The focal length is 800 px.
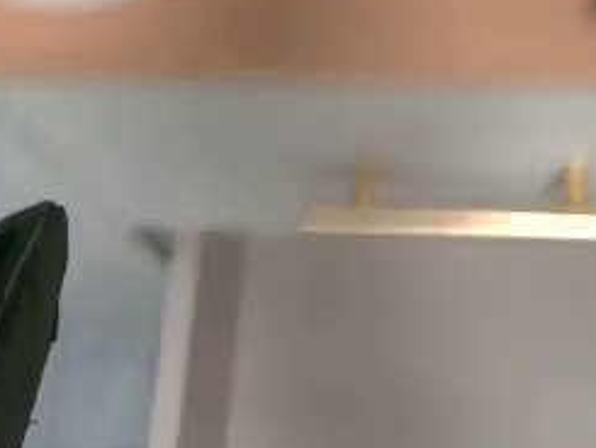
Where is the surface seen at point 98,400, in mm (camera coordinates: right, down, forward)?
(-253, 226, 1009)

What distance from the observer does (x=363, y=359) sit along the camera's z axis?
62.6 cm

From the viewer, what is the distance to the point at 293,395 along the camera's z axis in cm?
62.1

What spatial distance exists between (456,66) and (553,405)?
43.1cm

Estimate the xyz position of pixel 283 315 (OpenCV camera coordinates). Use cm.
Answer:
(-1.1, 7.3, 63.0)

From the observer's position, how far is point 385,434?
24.20 inches

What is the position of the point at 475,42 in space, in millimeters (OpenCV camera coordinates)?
(55, -56, 248)

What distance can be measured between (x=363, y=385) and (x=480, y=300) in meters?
0.114

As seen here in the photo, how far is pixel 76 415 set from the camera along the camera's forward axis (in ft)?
3.307

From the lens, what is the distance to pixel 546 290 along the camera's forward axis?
0.619m

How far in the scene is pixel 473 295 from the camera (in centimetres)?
62.2

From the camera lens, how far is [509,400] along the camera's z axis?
0.609 m

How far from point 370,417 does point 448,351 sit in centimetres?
8.0

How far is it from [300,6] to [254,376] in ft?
1.346

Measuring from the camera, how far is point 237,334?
0.606 metres

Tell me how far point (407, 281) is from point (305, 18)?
39.9 centimetres

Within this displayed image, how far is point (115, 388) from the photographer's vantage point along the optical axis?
3.321ft
